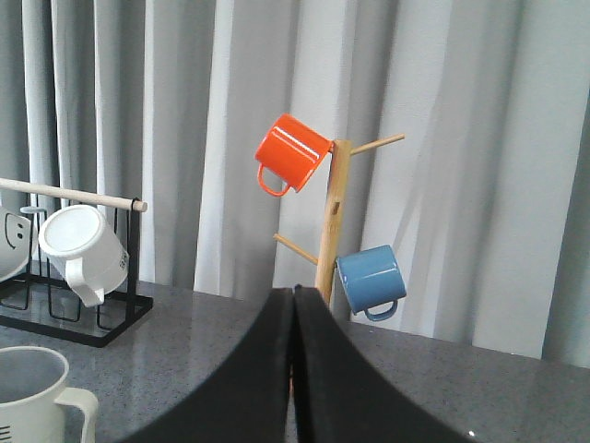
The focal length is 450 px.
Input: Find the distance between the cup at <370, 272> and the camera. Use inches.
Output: 20.9 in.
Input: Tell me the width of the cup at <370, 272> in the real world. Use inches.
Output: 2.7 in.
